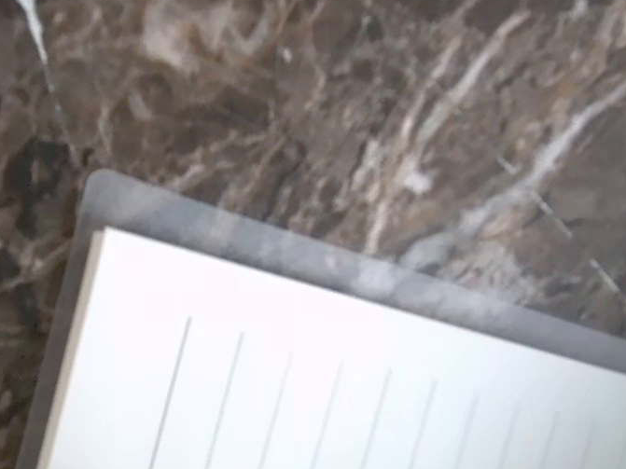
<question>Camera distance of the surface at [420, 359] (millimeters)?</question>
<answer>About 111 millimeters.</answer>
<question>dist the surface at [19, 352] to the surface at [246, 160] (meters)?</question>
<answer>About 0.04 meters.</answer>
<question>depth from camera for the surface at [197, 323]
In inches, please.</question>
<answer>About 4 inches.</answer>
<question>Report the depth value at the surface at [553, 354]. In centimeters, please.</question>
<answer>About 12 centimeters.</answer>
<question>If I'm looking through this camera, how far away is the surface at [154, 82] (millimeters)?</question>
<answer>About 91 millimeters.</answer>
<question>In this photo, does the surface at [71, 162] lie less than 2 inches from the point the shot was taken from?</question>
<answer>No.</answer>
